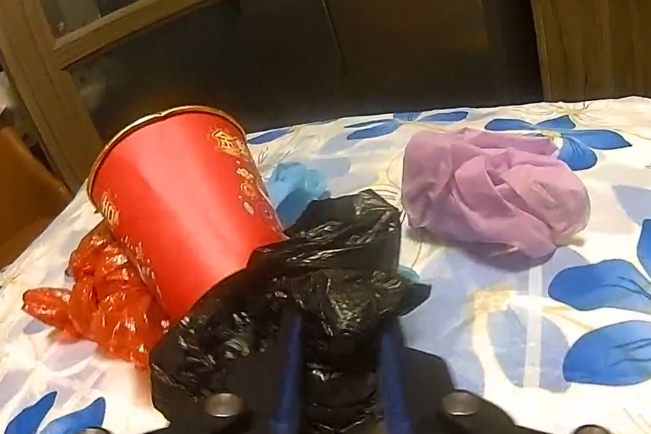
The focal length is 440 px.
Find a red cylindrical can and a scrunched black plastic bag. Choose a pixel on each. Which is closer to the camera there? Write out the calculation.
Red cylindrical can: pixel (176, 188), depth ≈ 15.6 cm
Scrunched black plastic bag: pixel (335, 263), depth ≈ 11.9 cm
Depths: 11.9 < 15.6
Answer: scrunched black plastic bag
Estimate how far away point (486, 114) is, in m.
0.323
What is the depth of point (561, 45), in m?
0.683
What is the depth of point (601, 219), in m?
0.186
